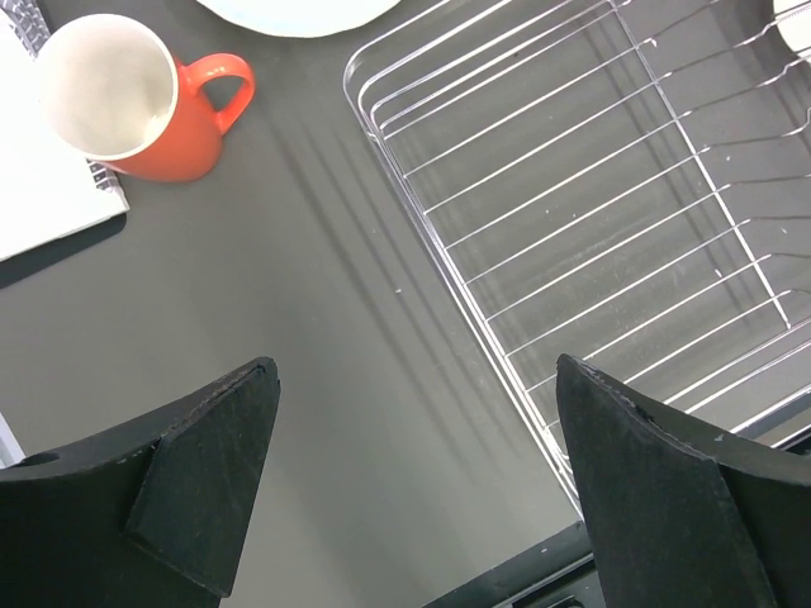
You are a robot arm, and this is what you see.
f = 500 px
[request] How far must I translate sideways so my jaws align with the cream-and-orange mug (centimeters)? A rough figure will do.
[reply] left 20 cm
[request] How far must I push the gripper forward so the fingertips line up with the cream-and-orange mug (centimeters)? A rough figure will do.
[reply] about 25 cm
